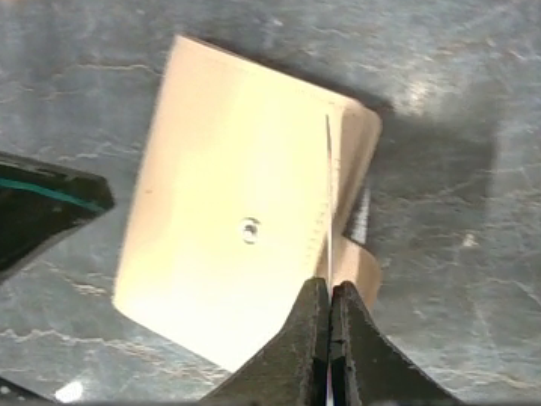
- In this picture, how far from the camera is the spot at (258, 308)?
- about 20 centimeters
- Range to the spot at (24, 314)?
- about 29 centimeters
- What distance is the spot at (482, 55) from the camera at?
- about 17 centimeters
